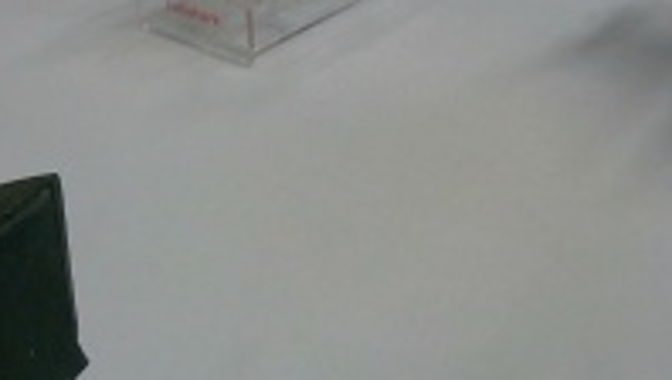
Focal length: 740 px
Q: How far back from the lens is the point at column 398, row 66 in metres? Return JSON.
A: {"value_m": 0.370}
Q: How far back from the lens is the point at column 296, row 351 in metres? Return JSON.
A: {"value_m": 0.220}
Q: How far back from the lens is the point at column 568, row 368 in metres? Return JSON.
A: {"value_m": 0.214}
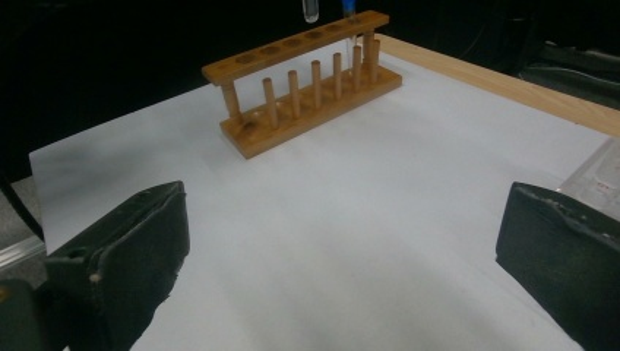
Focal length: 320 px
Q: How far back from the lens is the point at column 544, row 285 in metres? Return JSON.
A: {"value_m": 0.075}
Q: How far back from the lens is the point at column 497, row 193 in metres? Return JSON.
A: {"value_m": 0.285}
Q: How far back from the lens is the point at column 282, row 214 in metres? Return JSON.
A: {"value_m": 0.288}
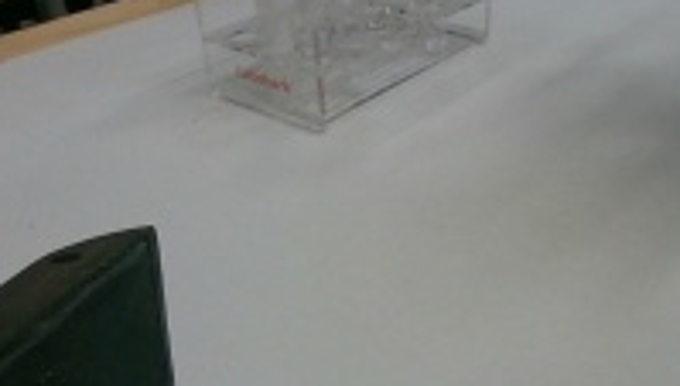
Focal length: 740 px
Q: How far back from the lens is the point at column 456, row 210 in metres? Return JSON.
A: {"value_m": 0.307}
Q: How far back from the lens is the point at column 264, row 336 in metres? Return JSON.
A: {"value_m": 0.251}
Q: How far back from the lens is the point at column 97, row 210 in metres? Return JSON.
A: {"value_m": 0.324}
